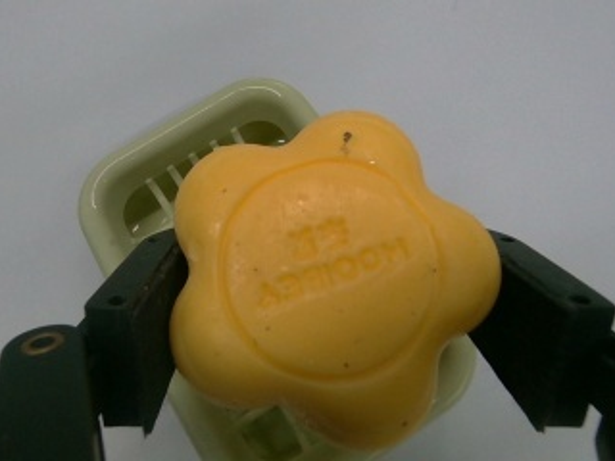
**Question:** Choose farther or closer: relative to the camera, which way must the flower-shaped orange soap seen at (346,273) move to reach the pale-green slatted plastic soap dish seen at (256,112)?
A) closer
B) farther
**Answer:** B

**Question:** Which direction on screen, down or up, brings the pale-green slatted plastic soap dish seen at (256,112) to the flower-shaped orange soap seen at (346,273)?
A) up
B) down
**Answer:** B

**Question:** Quick check: is the flower-shaped orange soap seen at (346,273) less than 10 cm wide?
A) No
B) Yes
**Answer:** B

